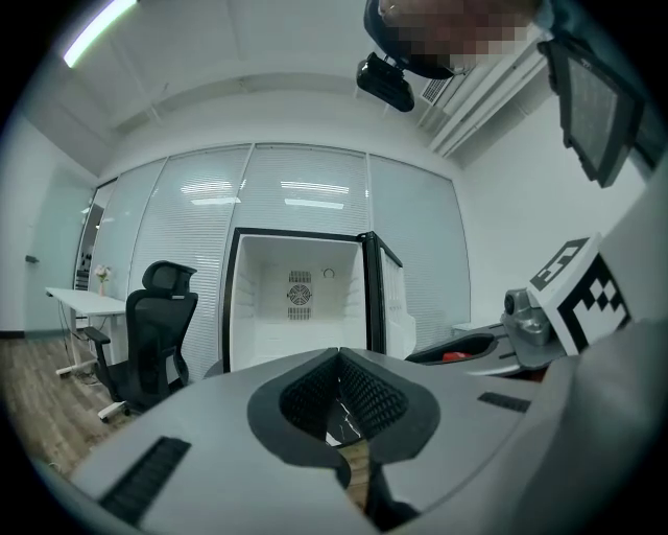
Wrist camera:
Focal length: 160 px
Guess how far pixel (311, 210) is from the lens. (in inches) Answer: 43.9 inches
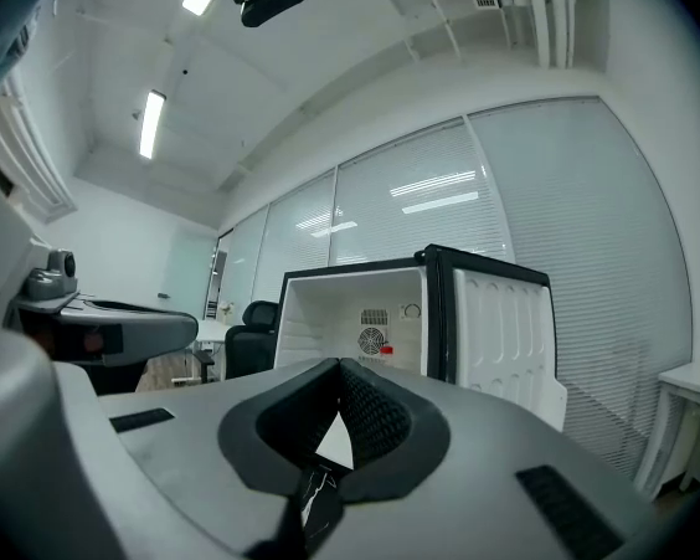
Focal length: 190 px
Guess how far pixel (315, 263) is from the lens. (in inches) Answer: 53.8 inches
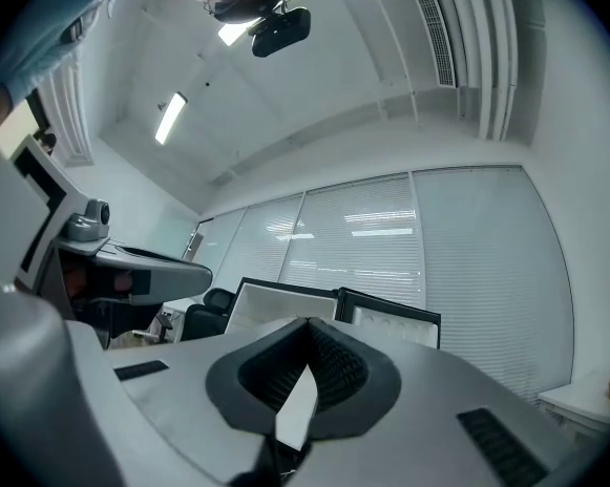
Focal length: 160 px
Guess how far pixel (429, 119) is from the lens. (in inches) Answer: 46.9 inches
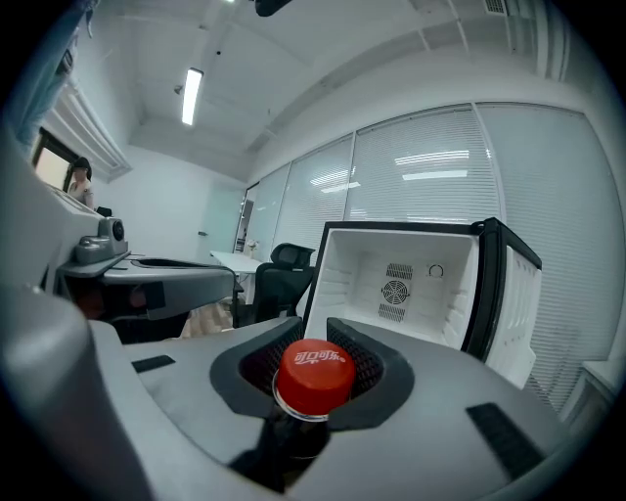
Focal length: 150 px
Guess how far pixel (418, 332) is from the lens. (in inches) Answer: 14.7 inches
